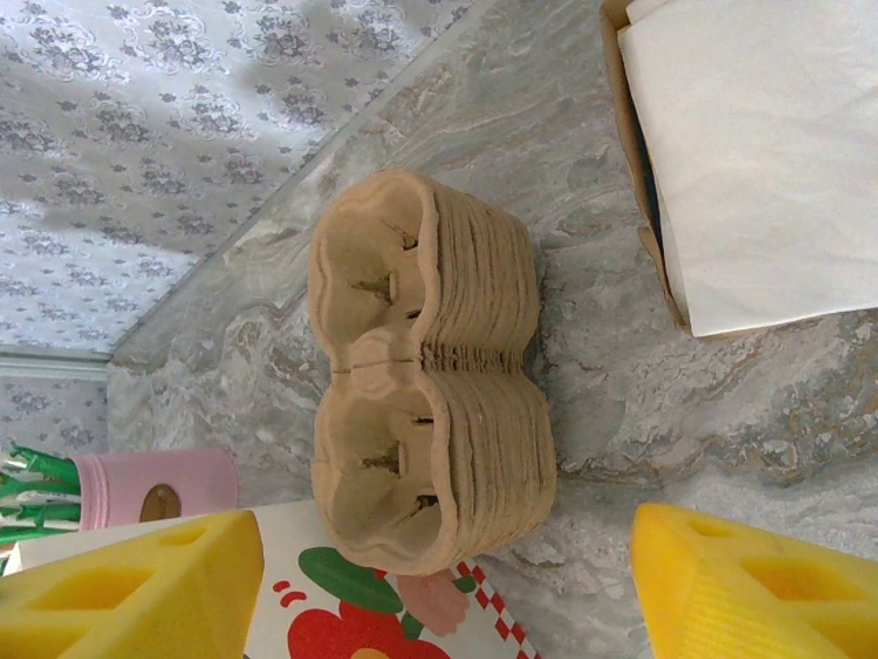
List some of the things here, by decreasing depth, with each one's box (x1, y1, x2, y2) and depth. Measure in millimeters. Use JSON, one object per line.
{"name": "green wrapped straw", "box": [0, 504, 81, 522], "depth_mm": 476}
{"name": "brown cardboard box", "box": [601, 0, 691, 334], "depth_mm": 302}
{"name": "white floral box", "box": [7, 501, 539, 659], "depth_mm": 283}
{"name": "brown cardboard cup carrier", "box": [309, 172, 557, 575], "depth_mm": 260}

